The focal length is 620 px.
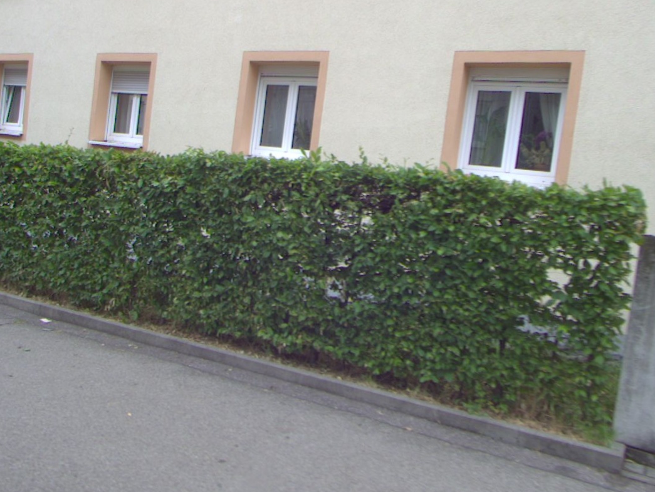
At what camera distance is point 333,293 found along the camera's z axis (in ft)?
16.5

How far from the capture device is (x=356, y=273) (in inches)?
178

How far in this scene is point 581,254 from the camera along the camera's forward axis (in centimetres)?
385

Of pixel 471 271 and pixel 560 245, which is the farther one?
pixel 471 271

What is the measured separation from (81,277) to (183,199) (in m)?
1.55

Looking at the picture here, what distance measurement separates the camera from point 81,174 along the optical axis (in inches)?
238

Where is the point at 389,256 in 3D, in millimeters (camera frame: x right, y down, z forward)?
(439, 70, 4430)

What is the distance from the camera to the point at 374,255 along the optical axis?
4.64 m

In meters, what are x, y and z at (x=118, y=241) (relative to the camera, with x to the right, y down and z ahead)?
(-1.96, -0.04, 5.76)

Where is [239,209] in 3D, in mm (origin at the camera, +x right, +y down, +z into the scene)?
(-730, -295, 5120)

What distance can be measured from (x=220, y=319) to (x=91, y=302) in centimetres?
155

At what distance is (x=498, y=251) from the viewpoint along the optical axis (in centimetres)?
410

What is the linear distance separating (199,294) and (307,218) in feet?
4.09

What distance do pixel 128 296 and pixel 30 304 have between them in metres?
1.27

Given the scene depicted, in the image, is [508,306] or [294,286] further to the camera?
[294,286]

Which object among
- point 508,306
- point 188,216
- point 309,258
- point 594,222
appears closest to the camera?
point 594,222

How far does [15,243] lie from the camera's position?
6536 millimetres

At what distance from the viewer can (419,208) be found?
14.1ft

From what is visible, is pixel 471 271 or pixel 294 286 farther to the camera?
pixel 294 286

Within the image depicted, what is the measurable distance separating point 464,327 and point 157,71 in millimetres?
6825

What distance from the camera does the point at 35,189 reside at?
638cm

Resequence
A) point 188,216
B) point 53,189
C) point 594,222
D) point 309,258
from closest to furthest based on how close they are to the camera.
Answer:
point 594,222 → point 309,258 → point 188,216 → point 53,189

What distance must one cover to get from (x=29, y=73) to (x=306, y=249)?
8.34 metres
